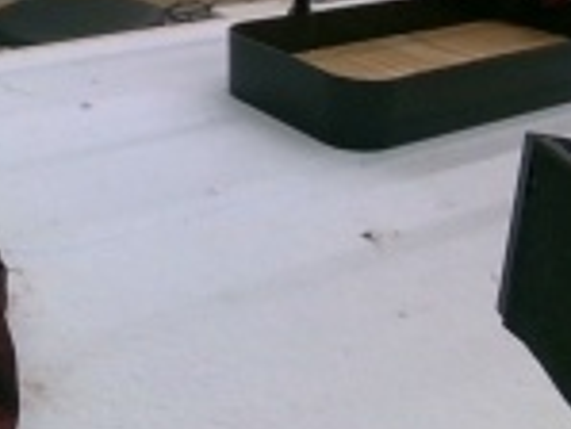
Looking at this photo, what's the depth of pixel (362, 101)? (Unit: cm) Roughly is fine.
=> 33 cm
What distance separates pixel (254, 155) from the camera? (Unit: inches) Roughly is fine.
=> 13 in
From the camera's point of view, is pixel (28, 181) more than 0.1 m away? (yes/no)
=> Yes
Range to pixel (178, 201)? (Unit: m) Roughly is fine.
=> 0.29 m
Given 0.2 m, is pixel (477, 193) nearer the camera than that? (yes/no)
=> No
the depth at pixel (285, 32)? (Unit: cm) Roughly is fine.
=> 41 cm
